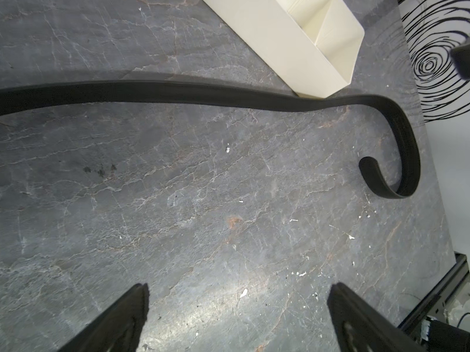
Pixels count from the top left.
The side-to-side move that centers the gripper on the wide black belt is 6 inches to the left.
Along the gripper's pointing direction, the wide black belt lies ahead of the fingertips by 5 inches.
